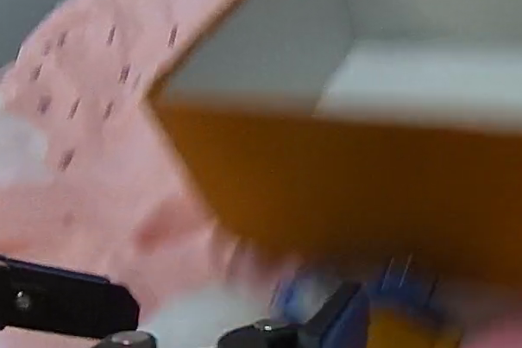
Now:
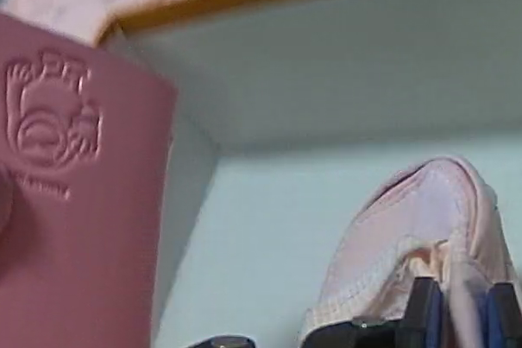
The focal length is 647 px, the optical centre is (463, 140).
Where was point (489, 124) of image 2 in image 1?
out of view
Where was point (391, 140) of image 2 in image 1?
[488, 47]
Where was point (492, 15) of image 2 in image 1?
out of view
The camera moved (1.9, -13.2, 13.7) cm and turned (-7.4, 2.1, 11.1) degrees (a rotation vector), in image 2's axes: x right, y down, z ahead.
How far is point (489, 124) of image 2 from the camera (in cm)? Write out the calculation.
In image 1: out of view, so can't triangulate
Depth ≈ 31.5 cm
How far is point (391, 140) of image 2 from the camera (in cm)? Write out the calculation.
In image 1: (488, 47)
Lens distortion: small
Corrected for the turn = (488, 47) rotated by (7.4, -2.1, -11.1) degrees = (438, -41)
Shift in y = -41 − 140 = -181 px
Pixels from centre = -41 − 140 = -181 px
Depth = (focal length × move down − pixels from centre × move ahead) ÷ shift = (647 × (-13.2) − (-181) × 13.7) ÷ (-181) = (-8540.4 − (-2479.7)) ÷ (-181) = -6060.7 ÷ (-181) = 33.5 cm
